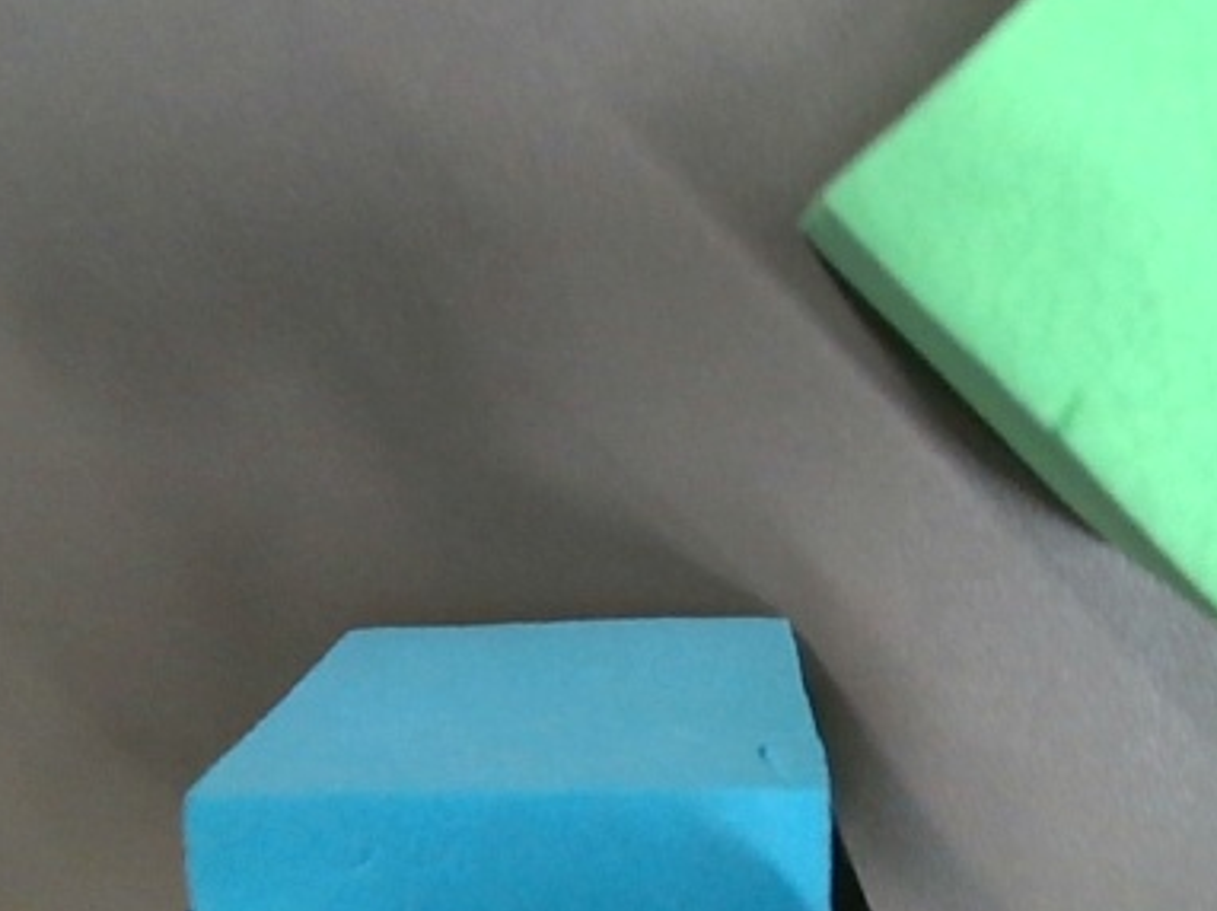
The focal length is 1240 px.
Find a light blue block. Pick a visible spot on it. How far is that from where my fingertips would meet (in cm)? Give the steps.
Where the fingertips would meet: at (551, 855), depth ≈ 16.4 cm
Light blue block: at (508, 864), depth ≈ 10.8 cm
Forward = object depth - fingertip depth = 10.8 - 16.4 = -5.6 cm
Right of the fingertips ≈ 0.0 cm
Down from the fingertips ≈ -1.9 cm
Straight-line distance = √(forward² + right² + down²) = √((-5.6)² + 0.0² + (-1.9)²) = 5.9 cm
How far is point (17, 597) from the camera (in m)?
0.185
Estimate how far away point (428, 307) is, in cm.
17.3
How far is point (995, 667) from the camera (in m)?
0.166
